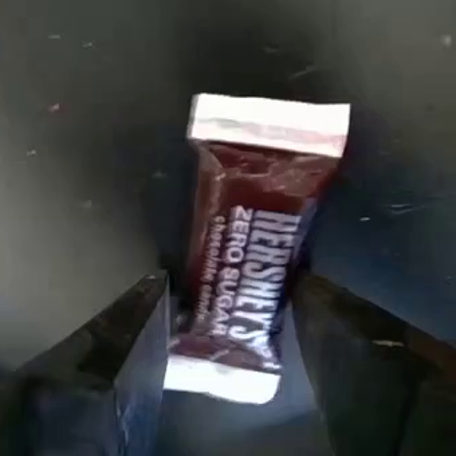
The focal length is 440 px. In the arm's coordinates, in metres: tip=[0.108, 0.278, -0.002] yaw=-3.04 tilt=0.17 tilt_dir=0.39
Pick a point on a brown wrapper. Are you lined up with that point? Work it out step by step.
Brown wrapper: pixel (268, 142)
Going straight down, the gripper lands at: (239, 287)
Offset right in the picture ~ 0.005 m
Offset up in the picture ~ 0.041 m
Picture right, in the arm's axes = (cos(yaw), sin(yaw)) = (cos(-3.04), sin(-3.04)) = (-0.995, -0.101)
Picture up, in the arm's axes = (-sin(yaw), cos(yaw)) = (0.101, -0.995)
Move = offset right * picture right + offset up * picture up = 0.005 * (-0.995, -0.101) + 0.041 * (0.101, -0.995) = (-0.001, -0.041) m
Target = tip + move = (0.108, 0.278) + (-0.001, -0.041) = (0.107, 0.237) m
Length of the move = sqrt((-0.001)**2 + (-0.041)**2) = 0.041 m
Lined up (within 0.02 m)? 0.041 >= 0.02, so no
